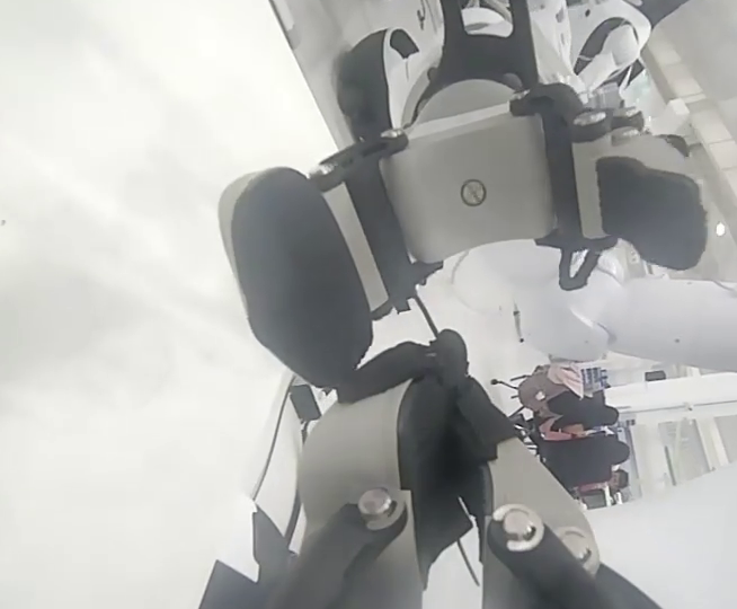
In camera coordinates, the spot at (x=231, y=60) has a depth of 55.6 centimeters.
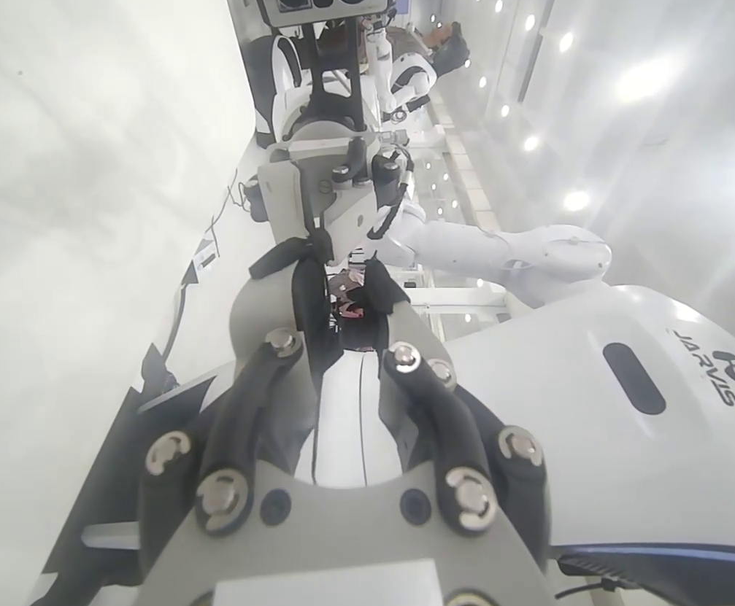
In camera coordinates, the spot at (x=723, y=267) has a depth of 349.6 centimeters.
